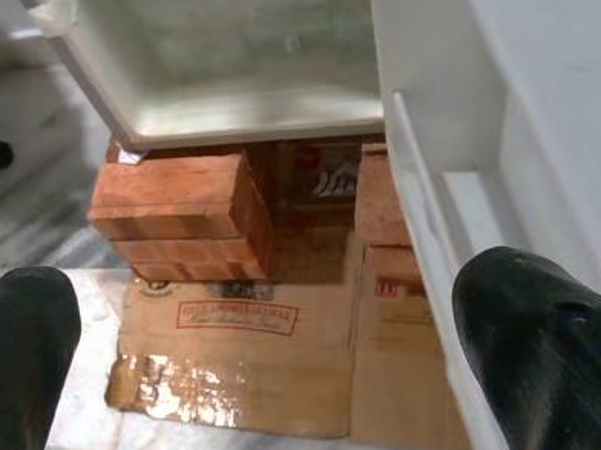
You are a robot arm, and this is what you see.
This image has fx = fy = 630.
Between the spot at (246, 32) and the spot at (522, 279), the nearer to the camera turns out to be the spot at (522, 279).
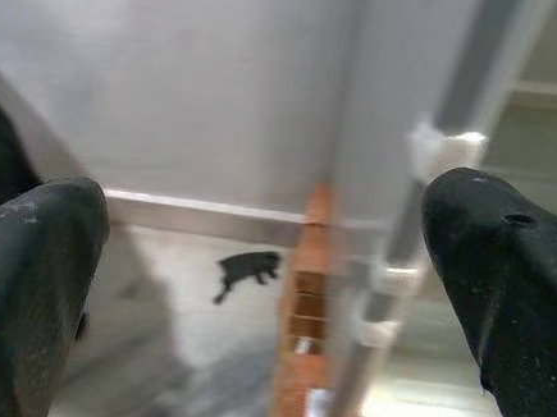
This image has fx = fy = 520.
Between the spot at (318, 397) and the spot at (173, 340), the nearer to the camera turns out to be the spot at (318, 397).
